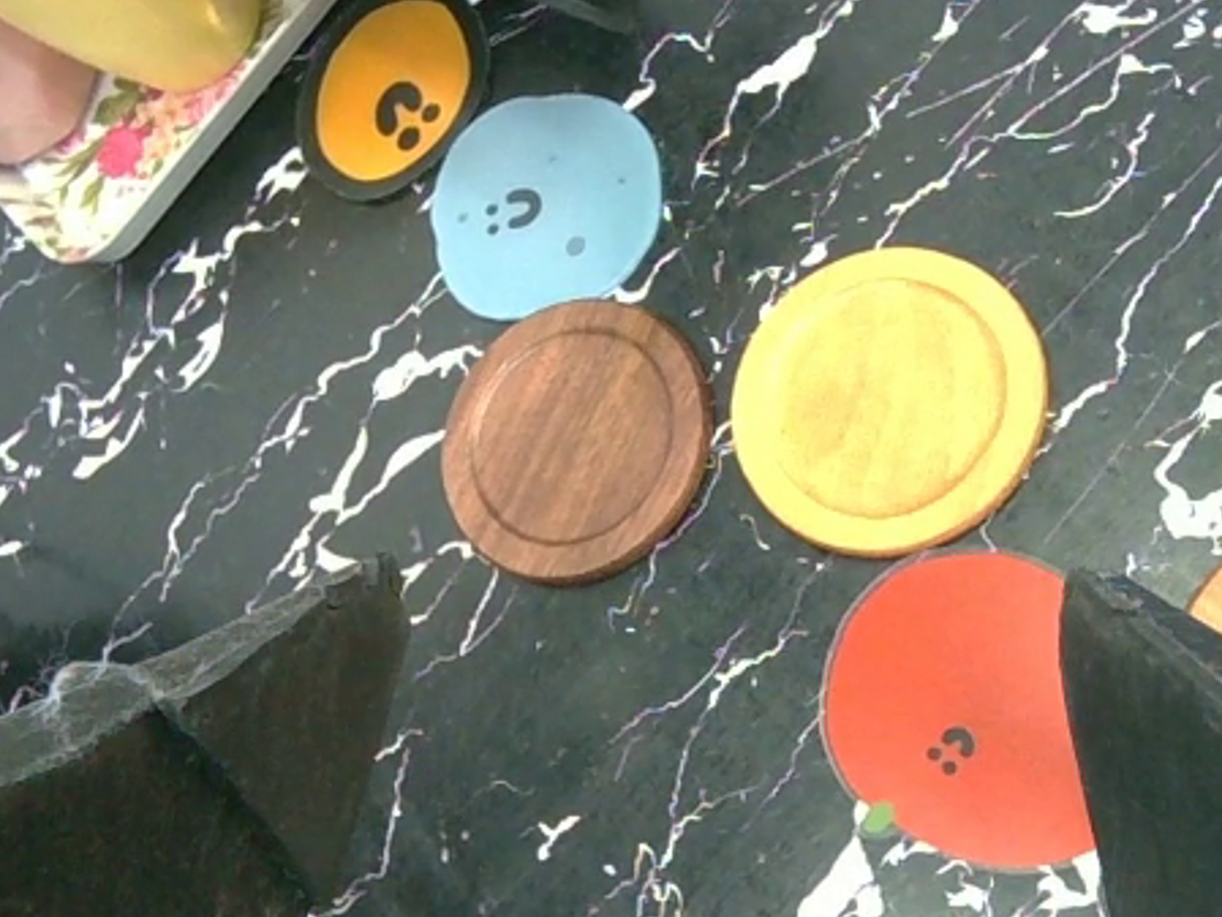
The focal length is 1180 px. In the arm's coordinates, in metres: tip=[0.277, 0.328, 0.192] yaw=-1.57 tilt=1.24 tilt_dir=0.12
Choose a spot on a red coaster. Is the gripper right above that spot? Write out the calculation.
Red coaster: at (945, 714)
Spot straight below the gripper: (973, 735)
Error right in the picture: about -0.007 m
Error up in the picture: about 0.006 m
Picture right, in the arm's axes = (cos(yaw), sin(yaw)) = (cos(-1.57), sin(-1.57)) = (0.001, -1.000)
Picture up, in the arm's axes = (-sin(yaw), cos(yaw)) = (1.000, 0.001)
Move = error right * picture right + error up * picture up = -0.007 * (0.001, -1.000) + 0.006 * (1.000, 0.001) = (0.006, 0.007) m
Target = tip + move = (0.277, 0.328) + (0.006, 0.007) = (0.283, 0.335) m
Distance to move = sqrt(0.006^2 + 0.007^2) = 0.009 m
Lined up (within 0.02 m)? 0.009 < 0.02, so yes
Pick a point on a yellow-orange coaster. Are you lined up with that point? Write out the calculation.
Yellow-orange coaster: at (888, 393)
Spot straight below the gripper: (973, 735)
Error right in the picture: about -0.016 m
Error up in the picture: about 0.094 m
Picture right, in the arm's axes = (cos(yaw), sin(yaw)) = (cos(-1.57), sin(-1.57)) = (0.001, -1.000)
Picture up, in the arm's axes = (-sin(yaw), cos(yaw)) = (1.000, 0.001)
Move = error right * picture right + error up * picture up = -0.016 * (0.001, -1.000) + 0.094 * (1.000, 0.001) = (0.094, 0.016) m
Target = tip + move = (0.277, 0.328) + (0.094, 0.016) = (0.371, 0.344) m
Distance to move = sqrt(0.094^2 + 0.016^2) = 0.095 m
Lined up (within 0.02 m)? 0.095 >= 0.02, so no
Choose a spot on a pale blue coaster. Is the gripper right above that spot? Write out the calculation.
Pale blue coaster: at (545, 210)
Spot straight below the gripper: (973, 735)
Error right in the picture: about -0.130 m
Error up in the picture: about 0.177 m
Picture right, in the arm's axes = (cos(yaw), sin(yaw)) = (cos(-1.57), sin(-1.57)) = (0.001, -1.000)
Picture up, in the arm's axes = (-sin(yaw), cos(yaw)) = (1.000, 0.001)
Move = error right * picture right + error up * picture up = -0.130 * (0.001, -1.000) + 0.177 * (1.000, 0.001) = (0.177, 0.130) m
Target = tip + move = (0.277, 0.328) + (0.177, 0.130) = (0.454, 0.458) m
Distance to move = sqrt(0.177^2 + 0.130^2) = 0.220 m
Lined up (within 0.02 m)? 0.220 >= 0.02, so no
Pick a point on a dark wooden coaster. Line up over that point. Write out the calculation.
Dark wooden coaster: at (575, 428)
Spot straight below the gripper: (973, 735)
Error right in the picture: about -0.113 m
Error up in the picture: about 0.096 m
Picture right, in the arm's axes = (cos(yaw), sin(yaw)) = (cos(-1.57), sin(-1.57)) = (0.001, -1.000)
Picture up, in the arm's axes = (-sin(yaw), cos(yaw)) = (1.000, 0.001)
Move = error right * picture right + error up * picture up = -0.113 * (0.001, -1.000) + 0.096 * (1.000, 0.001) = (0.096, 0.113) m
Target = tip + move = (0.277, 0.328) + (0.096, 0.113) = (0.373, 0.441) m
Distance to move = sqrt(0.096^2 + 0.113^2) = 0.148 m
Lined up already (within 0.02 m)? 0.148 >= 0.02, so no
